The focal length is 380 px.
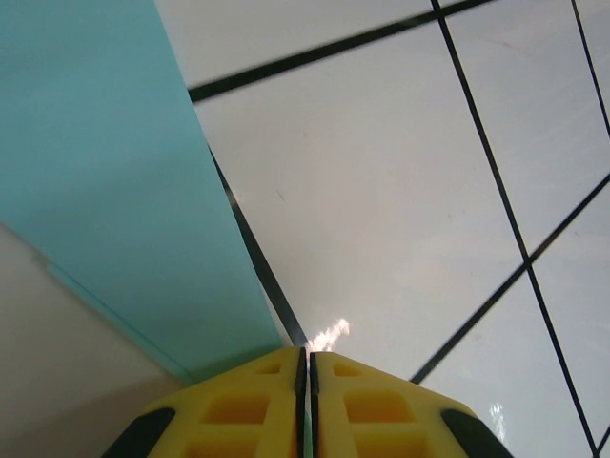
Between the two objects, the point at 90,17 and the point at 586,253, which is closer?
the point at 90,17

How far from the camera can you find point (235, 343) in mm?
89

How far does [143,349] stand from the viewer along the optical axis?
0.08 metres

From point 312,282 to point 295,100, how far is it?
4.9 cm

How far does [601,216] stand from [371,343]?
0.15 meters

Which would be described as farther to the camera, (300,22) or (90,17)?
(300,22)

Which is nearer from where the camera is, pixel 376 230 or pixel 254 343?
pixel 254 343

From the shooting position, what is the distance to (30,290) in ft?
0.23

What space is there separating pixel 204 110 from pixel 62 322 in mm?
54

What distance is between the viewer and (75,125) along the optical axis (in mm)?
75

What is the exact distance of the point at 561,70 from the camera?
0.558 ft

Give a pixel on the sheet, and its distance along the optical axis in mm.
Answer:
(105, 191), 77 mm

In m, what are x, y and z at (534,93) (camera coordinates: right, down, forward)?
(0.098, -0.058, 0.158)

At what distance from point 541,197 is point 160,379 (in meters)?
0.16

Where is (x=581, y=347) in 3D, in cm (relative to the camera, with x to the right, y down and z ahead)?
(12.5, 5.2, 16.8)

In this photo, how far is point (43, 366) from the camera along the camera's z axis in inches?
2.78

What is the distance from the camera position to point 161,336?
0.267ft

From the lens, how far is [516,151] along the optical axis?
0.491ft
